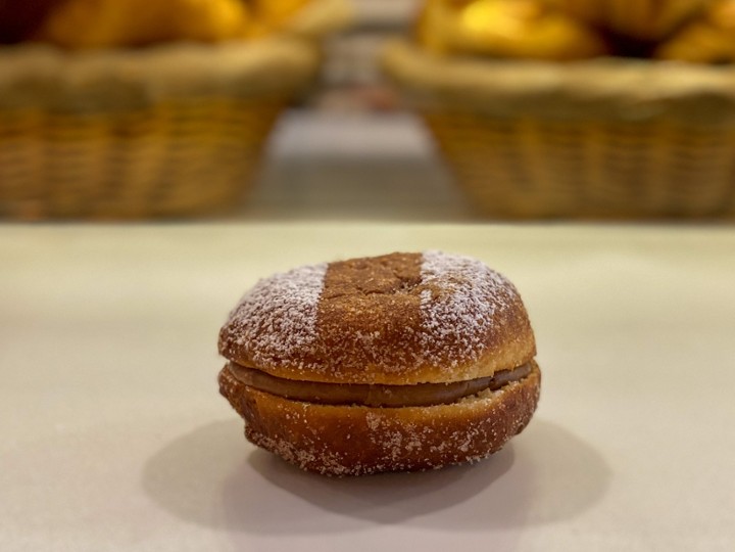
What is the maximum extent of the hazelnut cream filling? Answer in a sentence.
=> The span of the hazelnut cream filling along its longest direction is 8.1 cm.
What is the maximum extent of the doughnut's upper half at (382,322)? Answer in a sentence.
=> The span of the doughnut's upper half at (382,322) along its longest direction is 8.6 cm.
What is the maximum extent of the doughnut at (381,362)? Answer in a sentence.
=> The span of the doughnut at (381,362) along its longest direction is 8.8 cm.
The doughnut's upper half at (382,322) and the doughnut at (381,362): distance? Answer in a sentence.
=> Measured point to point, the doughnut's upper half at (382,322) and the doughnut at (381,362) are 1.2 cm apart.
